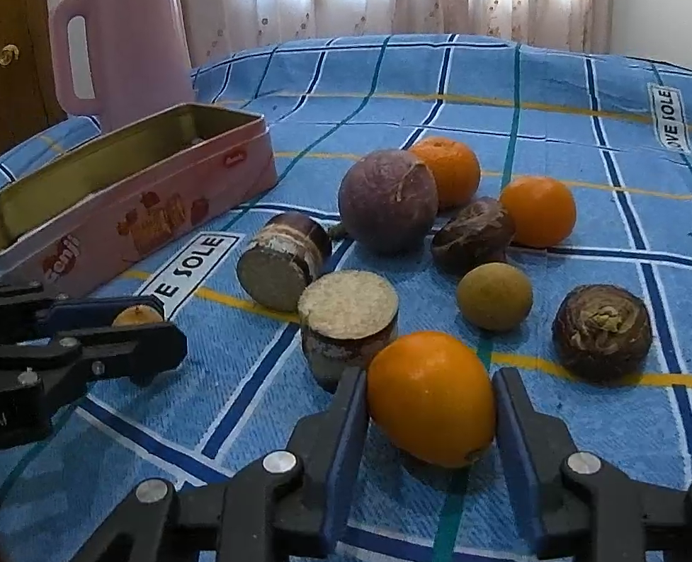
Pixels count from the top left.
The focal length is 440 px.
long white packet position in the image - long white packet not visible
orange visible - yes
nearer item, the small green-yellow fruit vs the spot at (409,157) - the small green-yellow fruit
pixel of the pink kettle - (120,52)
